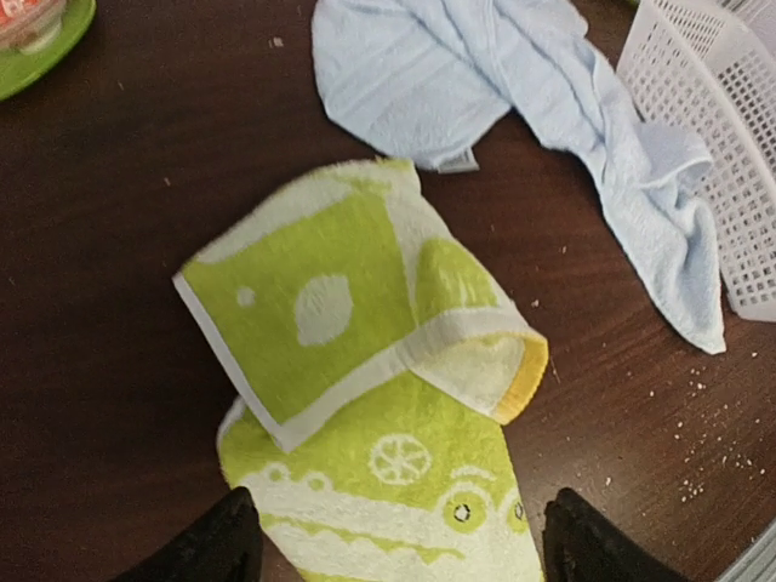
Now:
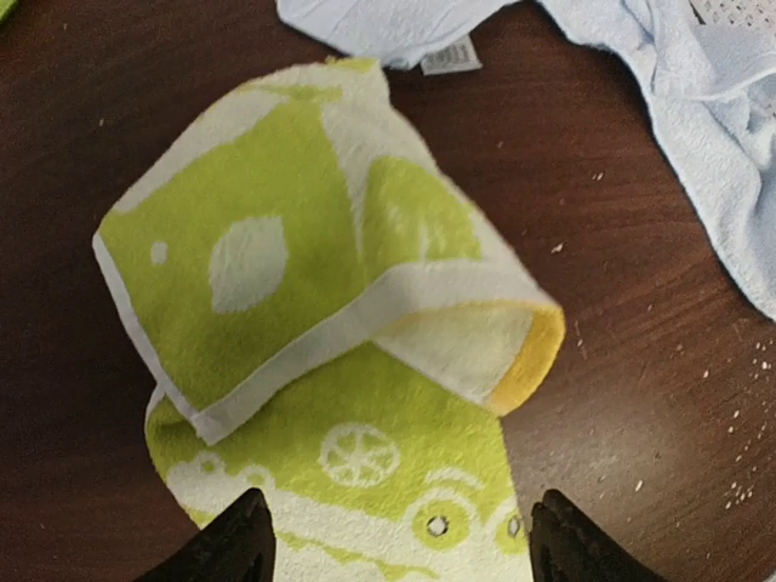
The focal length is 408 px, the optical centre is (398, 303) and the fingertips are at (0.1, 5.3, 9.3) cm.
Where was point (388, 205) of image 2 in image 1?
[439, 270]
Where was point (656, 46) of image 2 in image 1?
[606, 146]
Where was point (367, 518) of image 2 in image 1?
[408, 509]
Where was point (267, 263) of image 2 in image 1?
[337, 309]
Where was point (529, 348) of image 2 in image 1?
[522, 372]
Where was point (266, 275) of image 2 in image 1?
[337, 318]
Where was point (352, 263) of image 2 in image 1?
[404, 311]
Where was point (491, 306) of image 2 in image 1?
[496, 342]
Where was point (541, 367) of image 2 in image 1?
[532, 385]
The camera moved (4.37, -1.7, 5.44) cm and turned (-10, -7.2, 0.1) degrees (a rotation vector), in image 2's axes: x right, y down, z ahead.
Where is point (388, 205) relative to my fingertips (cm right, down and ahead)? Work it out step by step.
In image 1: (439, 270)
Lens distortion: small
With the camera's turn undone = (439, 270) rotated by (10, 7.2, -0.1) degrees = (494, 195)
Parallax in x = 494 - 388 = 106 px
Pixels from centre = 494 - 398 = 96 px
Depth = (focal length × move right - pixels from centre × move ahead) / parallax = (408 × 4.37 - 96 × 5.44) / 106 = (1782.96 - 522.24) / 106 = 1260.72 / 106 = 11.9 cm
Right of the camera = (x - centre x) × depth / focal length = (388 - 398) × 11.9 / 408 = -0.3 cm
Down from the camera = (y - centre y) × depth / focal length = (205 - 303) × 11.9 / 408 = -2.9 cm
From the fingertips = (right, down, depth) - fingertips = (-0.3, -2.9, 11.9) - (0.1, 5.3, 9.3) = (-0.4, -8.2, 2.6) cm
Would closing now pinch that exact spot? no
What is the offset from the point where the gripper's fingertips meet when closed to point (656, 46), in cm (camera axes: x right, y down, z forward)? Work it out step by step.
In image 1: (606, 146)
Lens distortion: too large to triangulate
Estimated depth ≈ 17.3 cm
Right of the camera ≈ 15.1 cm
Down from the camera ≈ -15.0 cm
From the fingertips = (right, down, depth) - fingertips = (15.1, -15.0, 17.3) - (0.1, 5.3, 9.3) = (15.0, -20.3, 8.0) cm
Would closing now pinch that exact spot? no
